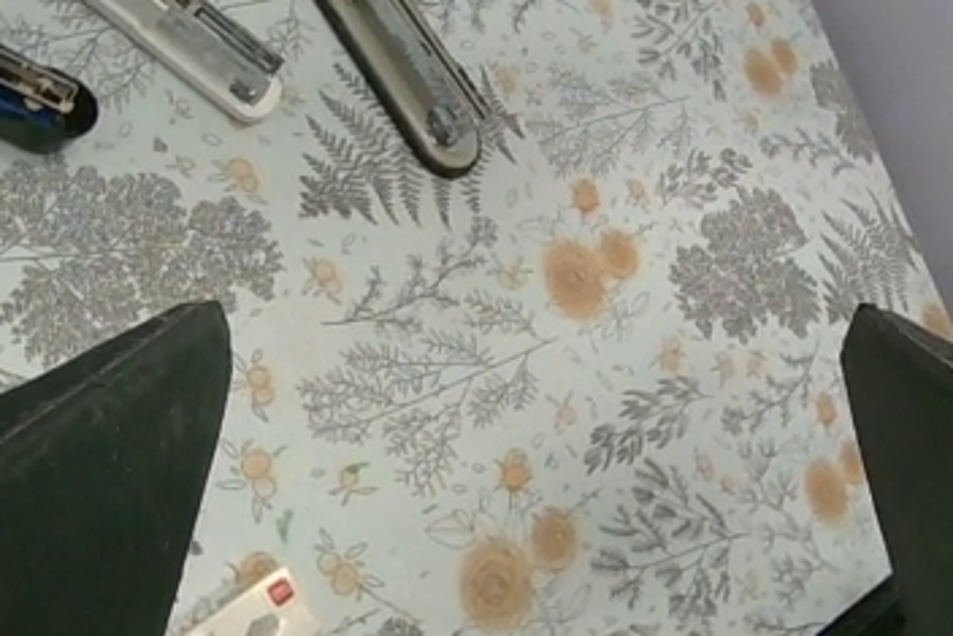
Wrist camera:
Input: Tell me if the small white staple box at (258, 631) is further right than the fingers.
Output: no
